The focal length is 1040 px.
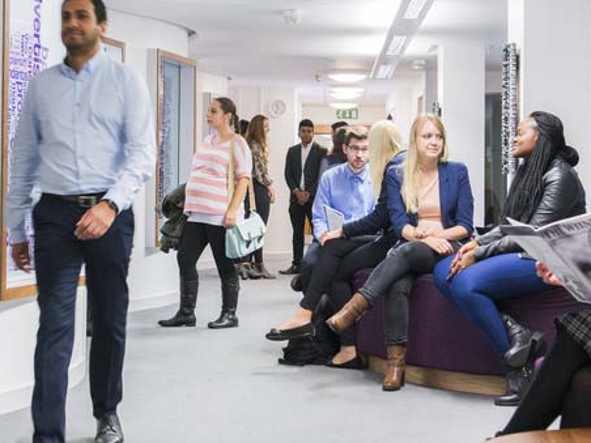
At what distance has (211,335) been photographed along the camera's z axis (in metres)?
6.67

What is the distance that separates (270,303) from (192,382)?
3.13 meters

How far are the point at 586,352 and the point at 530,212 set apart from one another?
229 centimetres

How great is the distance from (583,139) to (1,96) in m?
3.94

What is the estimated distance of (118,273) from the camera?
3599 mm

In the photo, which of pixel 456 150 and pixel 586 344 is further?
pixel 456 150

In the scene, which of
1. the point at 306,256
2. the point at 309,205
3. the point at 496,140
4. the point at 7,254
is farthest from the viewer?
the point at 496,140

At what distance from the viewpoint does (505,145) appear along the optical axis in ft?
27.2

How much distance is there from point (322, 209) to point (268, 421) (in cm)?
213

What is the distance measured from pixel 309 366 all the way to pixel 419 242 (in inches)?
39.0

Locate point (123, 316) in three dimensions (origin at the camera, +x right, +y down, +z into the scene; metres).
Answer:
(-0.62, 0.34, 3.74)

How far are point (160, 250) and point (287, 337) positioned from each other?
11.3 ft

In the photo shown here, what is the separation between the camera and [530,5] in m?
6.89

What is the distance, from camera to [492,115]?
18.6 meters

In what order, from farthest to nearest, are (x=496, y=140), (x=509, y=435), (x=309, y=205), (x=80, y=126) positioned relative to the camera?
1. (x=496, y=140)
2. (x=309, y=205)
3. (x=80, y=126)
4. (x=509, y=435)

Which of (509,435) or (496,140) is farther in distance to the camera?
(496,140)

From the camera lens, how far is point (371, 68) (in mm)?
14835

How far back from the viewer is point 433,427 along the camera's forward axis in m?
4.26

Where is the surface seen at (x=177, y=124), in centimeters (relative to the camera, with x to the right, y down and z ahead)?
(-114, -94, 995)

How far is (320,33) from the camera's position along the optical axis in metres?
11.1

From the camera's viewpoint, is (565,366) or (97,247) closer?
(565,366)

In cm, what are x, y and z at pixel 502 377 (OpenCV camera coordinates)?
(97, 72, 492)

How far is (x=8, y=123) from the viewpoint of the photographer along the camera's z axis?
181 inches
